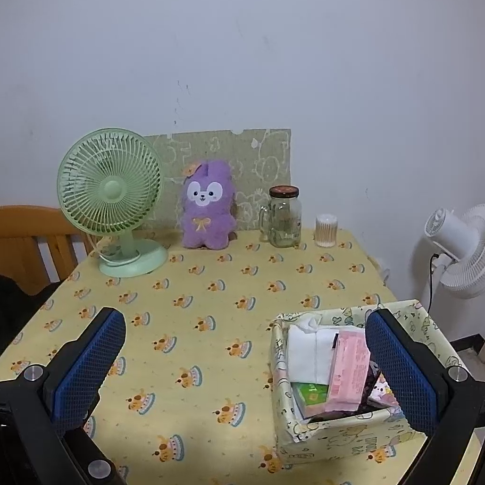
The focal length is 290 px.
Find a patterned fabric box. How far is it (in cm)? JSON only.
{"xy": [381, 430], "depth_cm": 20.0}
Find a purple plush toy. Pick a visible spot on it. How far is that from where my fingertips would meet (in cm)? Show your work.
Where the fingertips would meet: at (247, 308), depth ≈ 12.9 cm
Purple plush toy: at (208, 221), depth ≈ 70.2 cm
Ahead = object depth - fingertip depth = 70.2 - 12.9 = 57.3 cm
Right of the fingertips ≈ -8.8 cm
Down from the fingertips ≈ -5.3 cm
Straight-line distance = √(ahead² + right² + down²) = √(57.3² + (-8.8)² + (-5.3)²) = 58.2 cm
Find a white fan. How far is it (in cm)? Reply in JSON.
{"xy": [476, 240], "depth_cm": 62.4}
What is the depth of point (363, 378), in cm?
26.5
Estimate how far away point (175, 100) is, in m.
0.698
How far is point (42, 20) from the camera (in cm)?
56.2
